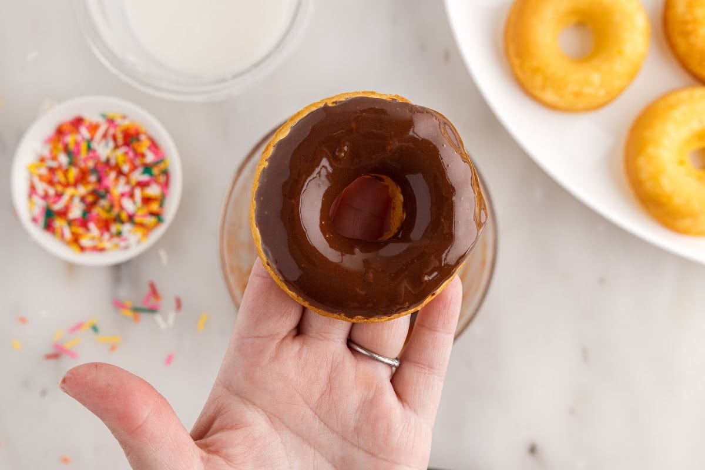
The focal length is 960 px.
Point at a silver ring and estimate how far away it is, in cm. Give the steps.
Position in the image: (373, 354)
Edge pixels: (348, 343), (399, 365)
Apparent span = √((399 − 348)² + (365 − 343)²) = 56 px
Physical span ≈ 2.3 cm
Distance from the camera = focal length × physical span ÷ apparent span = 960 × 2.3 ÷ 56 = 39.4 cm
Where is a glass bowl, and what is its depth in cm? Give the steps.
Position in the image: (247, 253)
Edge pixels: (221, 221), (492, 272)
Apparent span = √((492 − 221)² + (272 − 221)²) = 276 px
Physical span ≈ 12.3 cm
Distance from the camera = focal length × physical span ÷ apparent span = 960 × 12.3 ÷ 276 = 42.8 cm
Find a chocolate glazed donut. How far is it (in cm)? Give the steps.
Position in the image: (413, 193)
Edge pixels: (263, 261), (466, 153)
Apparent span = √((466 − 263)² + (261 − 153)²) = 230 px
Physical span ≈ 8.1 cm
Distance from the camera = focal length × physical span ÷ apparent span = 960 × 8.1 ÷ 230 = 33.8 cm
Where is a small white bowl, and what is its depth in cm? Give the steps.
Position in the image: (46, 131)
Edge pixels: (20, 220), (165, 130)
Apparent span = √((165 − 20)² + (220 − 130)²) = 171 px
Physical span ≈ 7.7 cm
Distance from the camera = focal length × physical span ÷ apparent span = 960 × 7.7 ÷ 171 = 43.2 cm
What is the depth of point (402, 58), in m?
0.454
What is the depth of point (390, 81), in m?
0.453
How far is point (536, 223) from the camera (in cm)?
45.5
